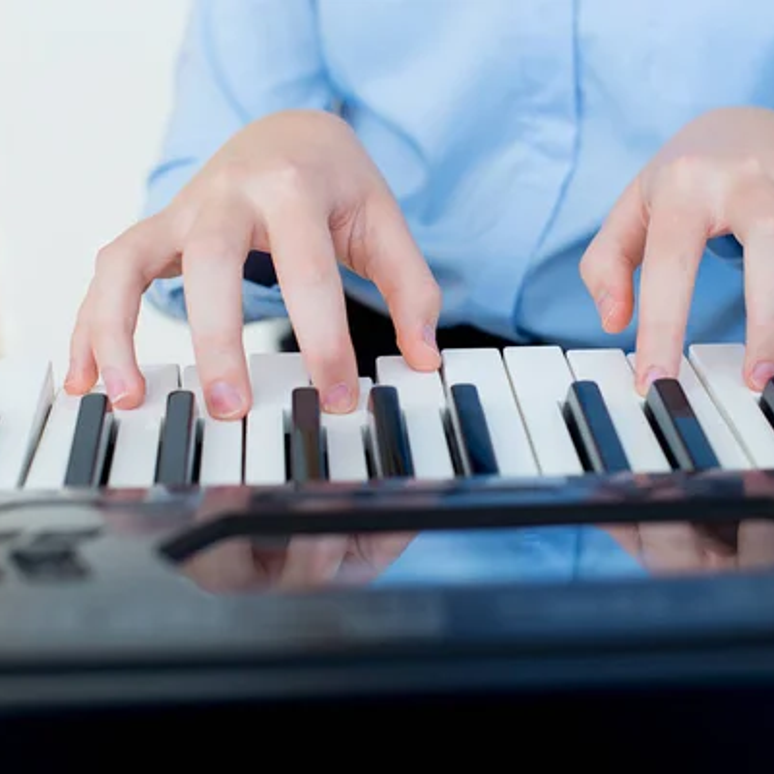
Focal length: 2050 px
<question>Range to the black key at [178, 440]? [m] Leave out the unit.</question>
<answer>0.72</answer>
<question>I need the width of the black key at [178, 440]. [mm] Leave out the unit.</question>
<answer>12</answer>
